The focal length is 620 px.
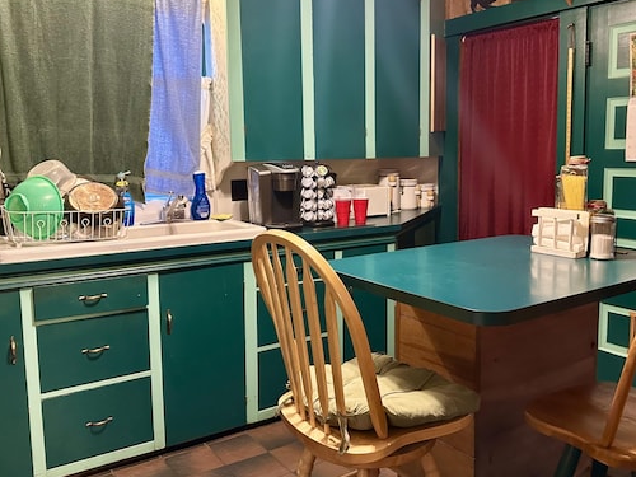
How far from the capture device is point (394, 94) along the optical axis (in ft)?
11.0

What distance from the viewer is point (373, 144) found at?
3.30m

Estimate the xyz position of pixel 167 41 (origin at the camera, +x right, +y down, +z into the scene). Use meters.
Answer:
(-0.69, -0.91, 2.84)

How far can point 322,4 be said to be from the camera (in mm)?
3007

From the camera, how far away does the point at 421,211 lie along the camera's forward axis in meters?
3.53

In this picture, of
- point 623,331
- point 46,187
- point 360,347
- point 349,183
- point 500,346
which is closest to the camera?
point 360,347

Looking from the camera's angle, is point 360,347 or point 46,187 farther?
point 46,187

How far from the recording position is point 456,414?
1.49 meters

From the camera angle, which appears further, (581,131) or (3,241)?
(581,131)

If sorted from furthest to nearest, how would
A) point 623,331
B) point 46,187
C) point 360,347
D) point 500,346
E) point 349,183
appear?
1. point 349,183
2. point 623,331
3. point 46,187
4. point 500,346
5. point 360,347

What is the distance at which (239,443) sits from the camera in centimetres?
262

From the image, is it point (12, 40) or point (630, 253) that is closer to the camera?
point (630, 253)

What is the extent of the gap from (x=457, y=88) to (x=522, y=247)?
1.70 m

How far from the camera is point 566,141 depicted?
297 centimetres

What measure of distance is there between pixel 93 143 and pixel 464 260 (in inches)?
67.3

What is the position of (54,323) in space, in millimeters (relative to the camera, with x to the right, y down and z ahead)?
(-927, 298, 2220)

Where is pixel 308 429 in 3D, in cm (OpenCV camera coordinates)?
(-2, 46, 151)

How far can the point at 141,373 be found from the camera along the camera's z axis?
2.42 meters

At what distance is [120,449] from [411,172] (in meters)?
2.32

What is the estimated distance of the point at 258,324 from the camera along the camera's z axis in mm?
2671

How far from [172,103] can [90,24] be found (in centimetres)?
48

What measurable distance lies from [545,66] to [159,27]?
1.88 metres

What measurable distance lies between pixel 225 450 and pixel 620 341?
1856mm
